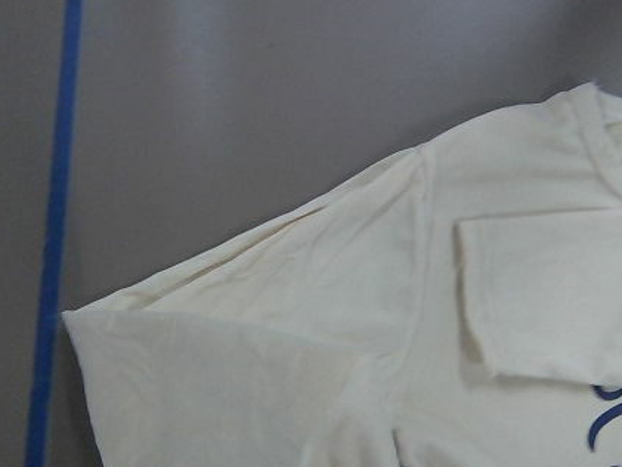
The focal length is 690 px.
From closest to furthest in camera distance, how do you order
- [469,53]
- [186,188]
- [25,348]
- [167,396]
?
[167,396], [25,348], [186,188], [469,53]

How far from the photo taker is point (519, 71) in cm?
46.1

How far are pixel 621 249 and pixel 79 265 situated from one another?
0.341m

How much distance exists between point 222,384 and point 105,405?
0.207 ft

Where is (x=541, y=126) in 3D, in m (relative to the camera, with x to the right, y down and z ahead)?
(0.154, -0.072, 0.454)

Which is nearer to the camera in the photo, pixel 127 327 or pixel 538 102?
pixel 127 327

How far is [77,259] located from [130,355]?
72 millimetres

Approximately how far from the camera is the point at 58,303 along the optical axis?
0.391 metres

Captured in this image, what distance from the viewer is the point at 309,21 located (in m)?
0.445

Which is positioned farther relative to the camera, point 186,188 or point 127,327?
point 186,188

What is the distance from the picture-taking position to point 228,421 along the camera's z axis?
1.110ft

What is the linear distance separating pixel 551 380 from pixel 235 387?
0.670 ft

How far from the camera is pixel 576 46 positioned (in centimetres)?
47.1

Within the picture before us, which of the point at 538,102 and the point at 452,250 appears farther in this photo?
the point at 538,102

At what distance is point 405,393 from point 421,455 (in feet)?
0.122

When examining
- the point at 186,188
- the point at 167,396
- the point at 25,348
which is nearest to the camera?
the point at 167,396

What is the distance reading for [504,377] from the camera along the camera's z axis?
0.418 meters

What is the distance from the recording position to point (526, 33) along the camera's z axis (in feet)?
1.532

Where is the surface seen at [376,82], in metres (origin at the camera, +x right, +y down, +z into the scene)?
(0.042, -0.098, 0.445)

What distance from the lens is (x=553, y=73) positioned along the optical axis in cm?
46.5

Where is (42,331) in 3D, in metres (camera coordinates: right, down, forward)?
(-0.149, 0.055, 0.387)

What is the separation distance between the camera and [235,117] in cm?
42.6

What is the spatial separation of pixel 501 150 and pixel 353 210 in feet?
0.357
